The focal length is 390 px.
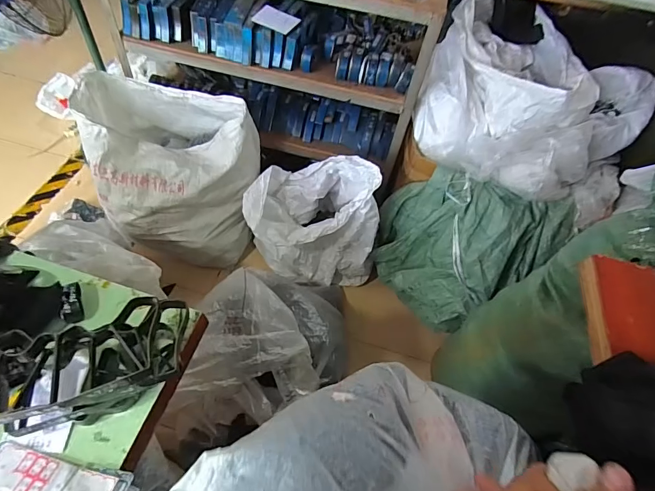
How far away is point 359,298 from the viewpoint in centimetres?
170.5

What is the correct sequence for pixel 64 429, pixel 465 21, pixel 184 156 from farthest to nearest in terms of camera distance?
pixel 184 156
pixel 465 21
pixel 64 429

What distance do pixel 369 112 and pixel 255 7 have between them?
53.2 cm

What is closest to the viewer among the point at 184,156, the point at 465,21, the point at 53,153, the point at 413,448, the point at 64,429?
the point at 413,448

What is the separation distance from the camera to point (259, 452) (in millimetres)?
396

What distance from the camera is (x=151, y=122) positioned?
60.10 inches

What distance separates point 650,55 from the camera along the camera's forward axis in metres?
1.235

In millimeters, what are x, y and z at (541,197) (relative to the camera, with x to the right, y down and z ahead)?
(643, -145, 1206)

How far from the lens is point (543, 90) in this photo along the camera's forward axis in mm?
1081

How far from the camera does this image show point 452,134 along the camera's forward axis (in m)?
1.270

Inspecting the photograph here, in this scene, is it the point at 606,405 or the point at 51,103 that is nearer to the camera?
the point at 606,405

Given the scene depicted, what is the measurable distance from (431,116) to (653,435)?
1050 mm

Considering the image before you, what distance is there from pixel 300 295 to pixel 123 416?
774 millimetres

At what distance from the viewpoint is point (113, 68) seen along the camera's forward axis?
1.697m

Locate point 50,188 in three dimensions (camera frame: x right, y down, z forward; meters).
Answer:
(-1.378, -0.281, 1.879)

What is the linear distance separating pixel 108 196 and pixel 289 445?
1322 millimetres

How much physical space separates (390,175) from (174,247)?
0.926 metres

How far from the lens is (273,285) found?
1318mm

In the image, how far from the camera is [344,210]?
4.252 ft

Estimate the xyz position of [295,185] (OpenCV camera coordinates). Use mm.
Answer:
(-123, -229, 1492)

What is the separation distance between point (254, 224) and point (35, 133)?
5.096 ft

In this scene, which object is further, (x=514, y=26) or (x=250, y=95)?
(x=250, y=95)

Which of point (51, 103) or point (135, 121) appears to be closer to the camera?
point (135, 121)
